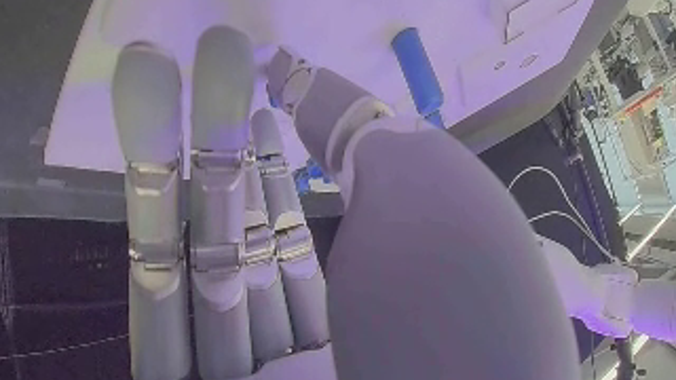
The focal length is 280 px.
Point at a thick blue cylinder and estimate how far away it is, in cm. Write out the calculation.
Pixel: (412, 58)
Edges: (402, 32), (434, 112)
Size in the image = √((434 - 402)² + (112 - 32)²) = 86 px
Physical size ≈ 4.4 cm
Depth = focal length · physical size / size in the image = 280 · 4.4 / 86 = 14.3 cm
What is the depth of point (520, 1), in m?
0.144
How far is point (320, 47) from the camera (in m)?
0.157
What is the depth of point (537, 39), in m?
0.231
